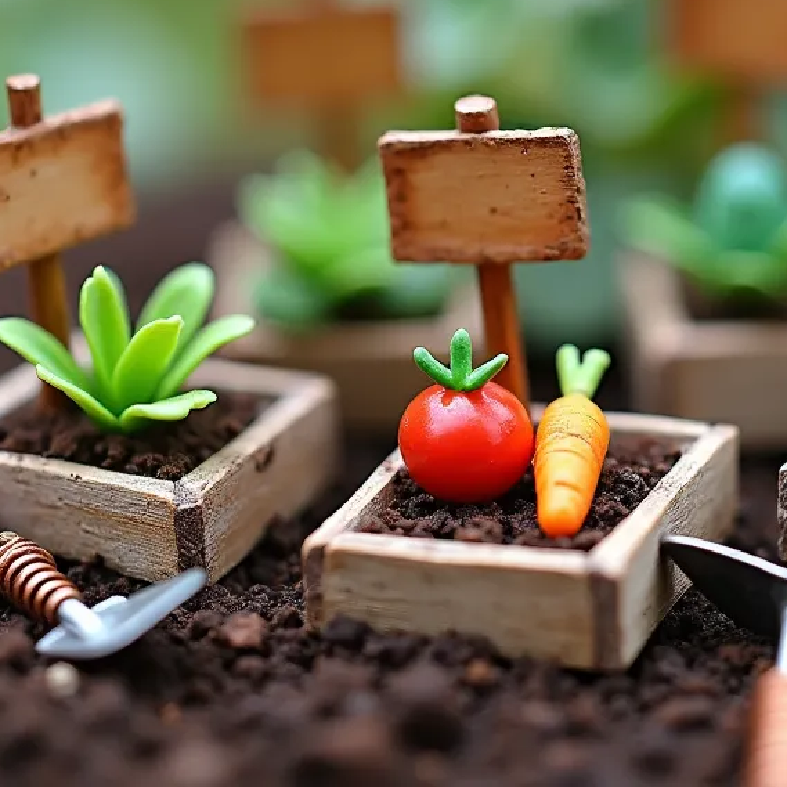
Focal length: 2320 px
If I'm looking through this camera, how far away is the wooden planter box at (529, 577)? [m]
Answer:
0.209 metres
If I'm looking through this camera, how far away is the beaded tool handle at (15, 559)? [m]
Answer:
0.224 metres
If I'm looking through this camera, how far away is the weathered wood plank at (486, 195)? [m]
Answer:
0.227 metres
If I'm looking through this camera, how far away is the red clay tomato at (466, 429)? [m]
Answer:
0.218 metres
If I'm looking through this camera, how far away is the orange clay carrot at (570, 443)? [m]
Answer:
0.220 metres
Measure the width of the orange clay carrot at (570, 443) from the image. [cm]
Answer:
0.7 centimetres
